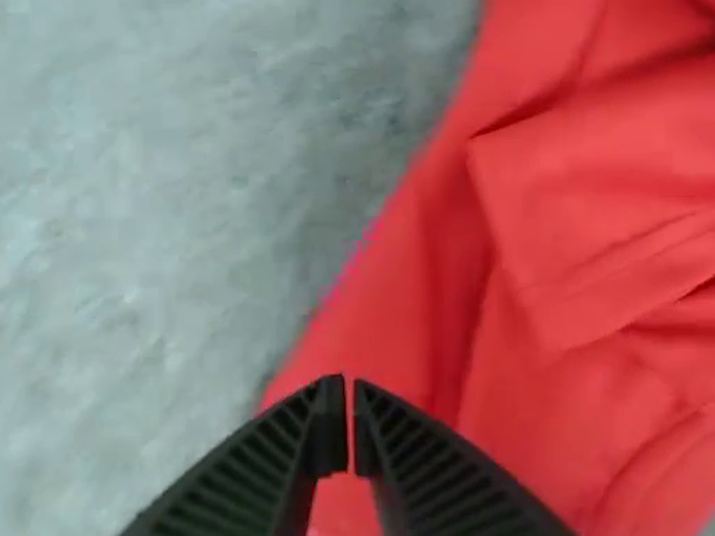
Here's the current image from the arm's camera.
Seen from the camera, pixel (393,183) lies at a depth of 7.6 inches.
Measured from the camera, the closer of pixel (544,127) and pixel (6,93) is pixel (544,127).
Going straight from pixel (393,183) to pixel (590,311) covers 2.8 inches.
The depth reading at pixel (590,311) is 6.2 inches.
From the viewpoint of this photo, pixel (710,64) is 5.7 inches away.
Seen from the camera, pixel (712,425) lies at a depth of 6.4 inches.
